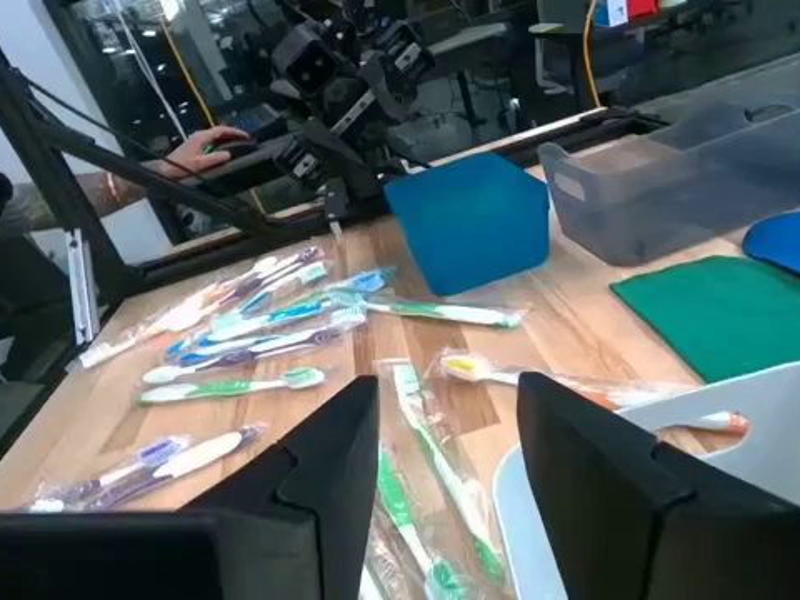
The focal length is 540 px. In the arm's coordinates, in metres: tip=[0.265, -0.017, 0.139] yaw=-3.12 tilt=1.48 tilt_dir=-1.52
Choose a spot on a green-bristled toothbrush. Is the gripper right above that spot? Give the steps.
Green-bristled toothbrush: at (437, 577)
Spot straight below the gripper: below the picture
Error right in the picture ≈ -0.043 m
Error up in the picture ≈ 0.072 m
Picture right, in the arm's axes = (cos(yaw), sin(yaw)) = (cos(-3.12), sin(-3.12)) = (-1.000, -0.022)
Picture up, in the arm's axes = (-sin(yaw), cos(yaw)) = (0.022, -1.000)
Move = error right × picture right + error up × picture up = -0.043 × (-1.000, -0.022) + 0.072 × (0.022, -1.000) = (0.045, -0.071) m
Goal = tip + move = (0.265, -0.017) + (0.045, -0.071) = (0.310, -0.088) m
Length of the move = √(0.045² + (-0.071)²) = 0.084 m
Lined up (within 0.02 m)? 0.084 ≥ 0.02, so no
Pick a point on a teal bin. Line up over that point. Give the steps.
Teal bin: at (470, 207)
Spot straight below the gripper: below the picture
Error right in the picture ≈ 0.021 m
Error up in the picture ≈ 0.348 m
Picture right, in the arm's axes = (cos(yaw), sin(yaw)) = (cos(-3.12), sin(-3.12)) = (-1.000, -0.022)
Picture up, in the arm's axes = (-sin(yaw), cos(yaw)) = (0.022, -1.000)
Move = error right × picture right + error up × picture up = 0.021 × (-1.000, -0.022) + 0.348 × (0.022, -1.000) = (-0.013, -0.348) m
Goal = tip + move = (0.265, -0.017) + (-0.013, -0.348) = (0.252, -0.365) m
Length of the move = √((-0.013)² + (-0.348)²) = 0.348 m
Already lined up (within 0.02 m)? 0.348 ≥ 0.02, so no
